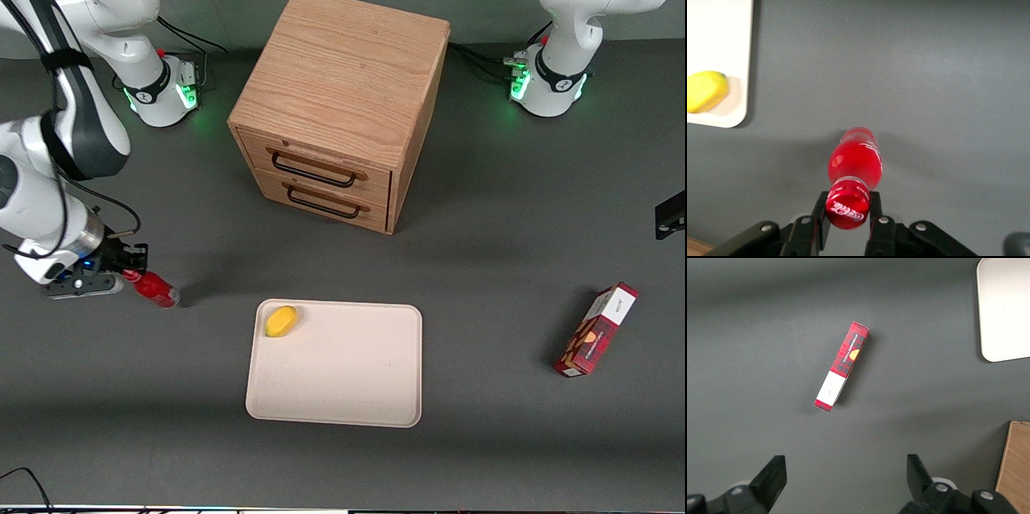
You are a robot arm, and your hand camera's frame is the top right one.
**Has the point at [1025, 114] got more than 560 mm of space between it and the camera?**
no

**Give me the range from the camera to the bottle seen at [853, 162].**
180 mm

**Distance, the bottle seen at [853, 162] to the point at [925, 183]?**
251 mm

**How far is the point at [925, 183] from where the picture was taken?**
385 mm

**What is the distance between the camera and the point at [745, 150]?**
384 mm

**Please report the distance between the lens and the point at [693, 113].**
341 mm

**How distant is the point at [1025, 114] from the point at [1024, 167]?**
95 mm

